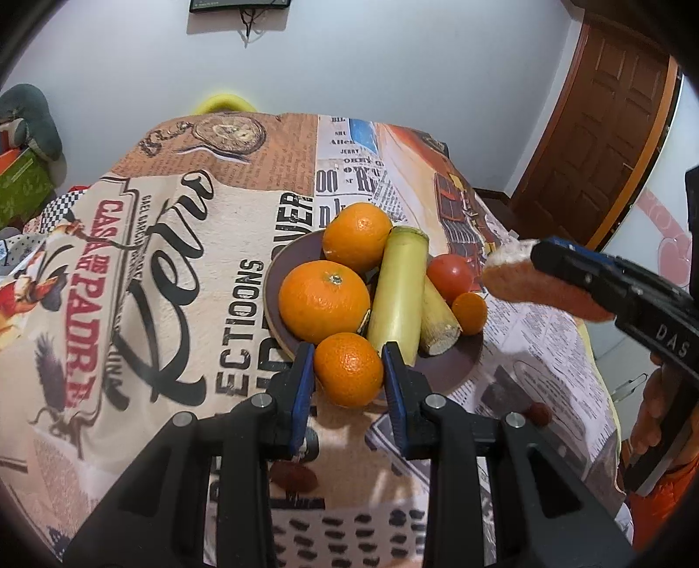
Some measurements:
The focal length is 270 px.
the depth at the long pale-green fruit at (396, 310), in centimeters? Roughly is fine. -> 18 centimeters
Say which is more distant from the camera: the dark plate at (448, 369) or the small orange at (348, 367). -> the dark plate
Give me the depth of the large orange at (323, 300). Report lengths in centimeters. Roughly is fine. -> 17 centimeters
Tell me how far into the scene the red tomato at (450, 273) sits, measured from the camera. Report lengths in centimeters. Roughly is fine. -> 23 centimeters
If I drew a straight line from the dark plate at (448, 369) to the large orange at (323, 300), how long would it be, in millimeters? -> 112 millimeters
